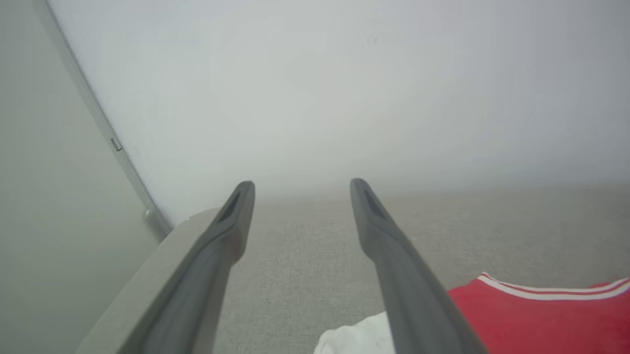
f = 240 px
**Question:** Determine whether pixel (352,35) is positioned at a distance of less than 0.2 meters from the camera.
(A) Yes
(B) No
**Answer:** (B) No

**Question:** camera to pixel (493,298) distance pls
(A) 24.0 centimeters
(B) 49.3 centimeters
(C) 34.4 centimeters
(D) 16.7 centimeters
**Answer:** (A) 24.0 centimeters

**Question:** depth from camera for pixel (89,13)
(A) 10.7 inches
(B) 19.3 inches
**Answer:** (B) 19.3 inches

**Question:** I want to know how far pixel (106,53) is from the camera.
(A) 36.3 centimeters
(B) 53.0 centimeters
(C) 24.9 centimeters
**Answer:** (B) 53.0 centimeters

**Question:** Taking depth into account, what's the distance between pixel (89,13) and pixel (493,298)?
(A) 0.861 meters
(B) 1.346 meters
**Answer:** (A) 0.861 meters

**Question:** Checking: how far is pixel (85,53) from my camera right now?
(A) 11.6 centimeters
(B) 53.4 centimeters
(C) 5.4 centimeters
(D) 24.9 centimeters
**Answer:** (B) 53.4 centimeters

